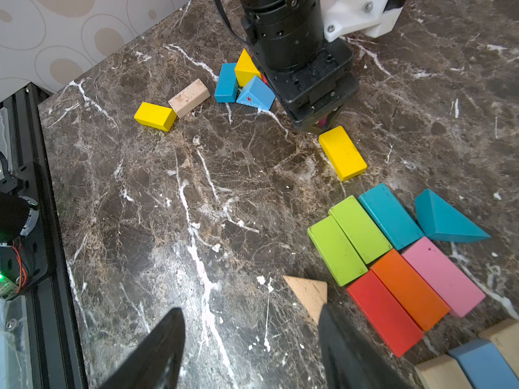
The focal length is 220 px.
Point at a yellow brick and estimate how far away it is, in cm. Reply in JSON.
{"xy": [341, 151], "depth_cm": 25.3}
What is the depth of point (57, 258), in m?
0.30
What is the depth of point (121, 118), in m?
0.37
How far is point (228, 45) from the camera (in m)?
0.38
